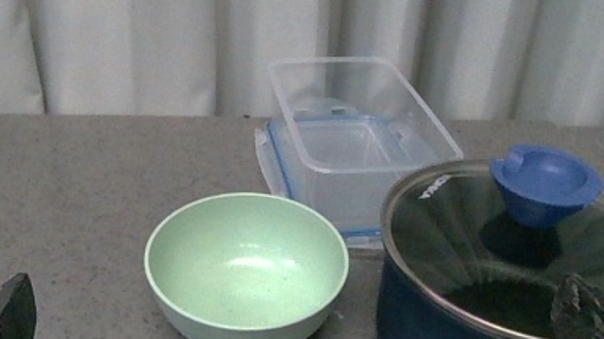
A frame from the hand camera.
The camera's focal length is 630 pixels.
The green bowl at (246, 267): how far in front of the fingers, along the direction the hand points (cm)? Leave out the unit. 29.0
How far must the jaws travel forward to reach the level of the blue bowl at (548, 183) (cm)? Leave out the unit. 22.4
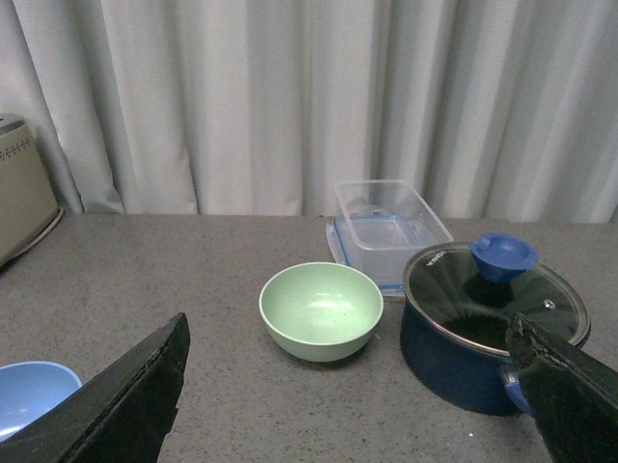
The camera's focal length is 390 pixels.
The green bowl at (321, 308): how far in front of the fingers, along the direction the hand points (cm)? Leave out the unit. 29.3
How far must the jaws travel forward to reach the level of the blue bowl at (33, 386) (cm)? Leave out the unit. 15.9
